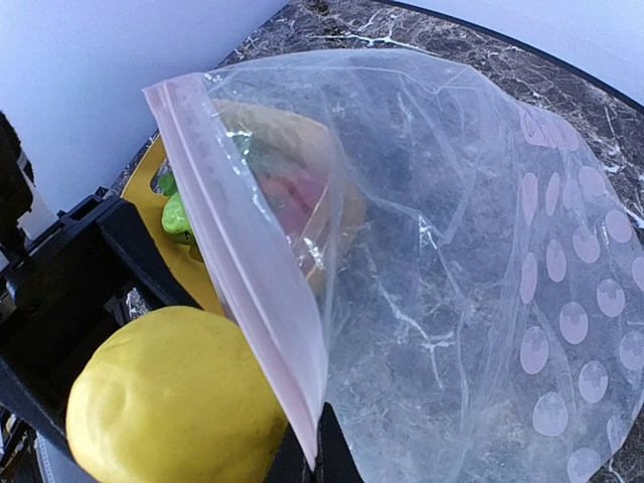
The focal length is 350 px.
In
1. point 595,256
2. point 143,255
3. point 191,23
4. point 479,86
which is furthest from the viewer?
point 191,23

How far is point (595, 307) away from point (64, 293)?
385mm

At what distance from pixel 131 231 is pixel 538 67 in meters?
0.476

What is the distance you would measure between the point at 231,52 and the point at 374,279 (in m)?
0.625

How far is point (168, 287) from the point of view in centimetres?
12.9

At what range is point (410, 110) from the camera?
15.05 inches

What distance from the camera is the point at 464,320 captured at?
0.961 ft

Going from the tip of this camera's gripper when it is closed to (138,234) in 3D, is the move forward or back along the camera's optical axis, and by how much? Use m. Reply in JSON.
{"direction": "forward", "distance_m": 0.047}

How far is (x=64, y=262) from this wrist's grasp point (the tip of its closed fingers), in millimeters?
122

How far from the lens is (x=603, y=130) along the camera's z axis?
0.277m

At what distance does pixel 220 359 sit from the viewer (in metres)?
0.087

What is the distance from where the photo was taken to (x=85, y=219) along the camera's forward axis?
0.133 m

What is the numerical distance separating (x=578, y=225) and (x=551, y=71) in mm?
216

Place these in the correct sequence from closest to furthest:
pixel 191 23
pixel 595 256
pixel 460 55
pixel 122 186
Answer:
pixel 595 256 < pixel 460 55 < pixel 191 23 < pixel 122 186

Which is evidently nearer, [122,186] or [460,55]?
[460,55]

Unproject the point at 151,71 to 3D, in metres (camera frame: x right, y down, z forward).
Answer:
(-0.354, -0.374, 0.639)

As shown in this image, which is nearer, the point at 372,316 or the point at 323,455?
the point at 323,455

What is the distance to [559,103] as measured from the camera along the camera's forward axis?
0.313 m

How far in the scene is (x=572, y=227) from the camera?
10.53 inches

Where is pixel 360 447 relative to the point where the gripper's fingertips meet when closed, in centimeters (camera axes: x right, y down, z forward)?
(4.6, 14.5, 19.6)

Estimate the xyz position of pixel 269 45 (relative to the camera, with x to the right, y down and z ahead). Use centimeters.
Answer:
(-8.8, -39.9, 62.1)

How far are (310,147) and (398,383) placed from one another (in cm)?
24.0

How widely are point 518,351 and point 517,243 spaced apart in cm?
10.3

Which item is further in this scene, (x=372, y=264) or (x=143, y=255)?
(x=372, y=264)

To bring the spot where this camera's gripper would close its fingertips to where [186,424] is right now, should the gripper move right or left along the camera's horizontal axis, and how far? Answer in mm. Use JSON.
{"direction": "left", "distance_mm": 30}

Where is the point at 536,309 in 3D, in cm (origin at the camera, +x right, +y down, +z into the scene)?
(20.3, 6.1, 26.3)

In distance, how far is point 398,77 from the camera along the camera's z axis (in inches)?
15.63
